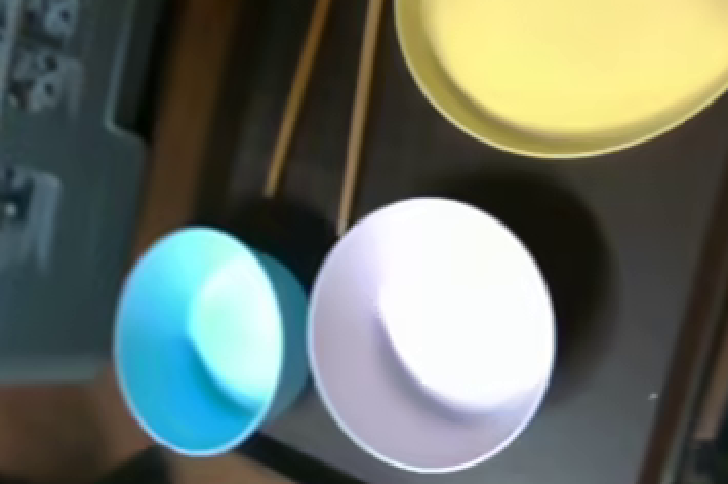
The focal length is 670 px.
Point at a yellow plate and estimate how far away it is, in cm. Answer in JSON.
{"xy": [593, 3], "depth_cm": 31.3}
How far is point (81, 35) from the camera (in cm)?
39.2
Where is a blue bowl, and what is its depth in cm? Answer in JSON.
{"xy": [210, 355], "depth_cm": 40.3}
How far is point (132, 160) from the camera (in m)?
0.44
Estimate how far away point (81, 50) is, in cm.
39.4
